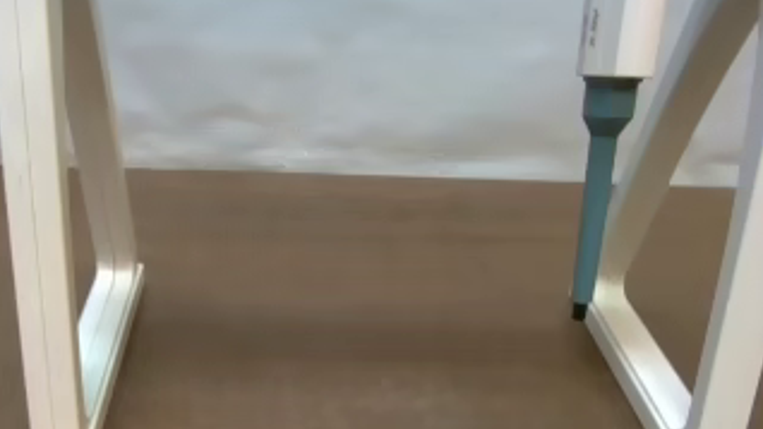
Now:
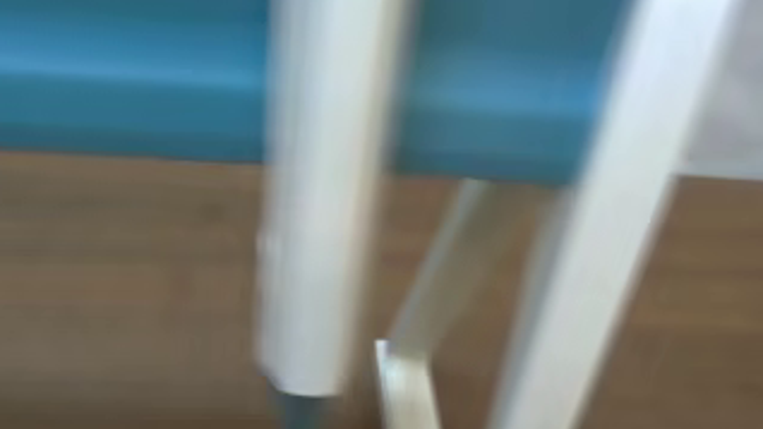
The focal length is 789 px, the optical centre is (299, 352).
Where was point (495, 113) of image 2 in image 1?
out of view
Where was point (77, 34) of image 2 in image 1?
out of view
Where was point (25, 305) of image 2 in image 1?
[264, 265]
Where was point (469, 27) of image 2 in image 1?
out of view
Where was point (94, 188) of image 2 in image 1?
[301, 200]
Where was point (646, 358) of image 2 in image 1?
out of view
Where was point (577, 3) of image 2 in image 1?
out of view
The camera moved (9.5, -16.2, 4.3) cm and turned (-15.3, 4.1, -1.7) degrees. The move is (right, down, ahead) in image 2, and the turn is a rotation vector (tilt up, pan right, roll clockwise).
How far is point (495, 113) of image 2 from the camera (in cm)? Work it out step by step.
In image 1: out of view, so can't triangulate
Depth by eye ≈ 18.6 cm
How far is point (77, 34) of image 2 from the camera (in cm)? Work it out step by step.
In image 1: out of view, so can't triangulate
Depth by eye ≈ 17.2 cm
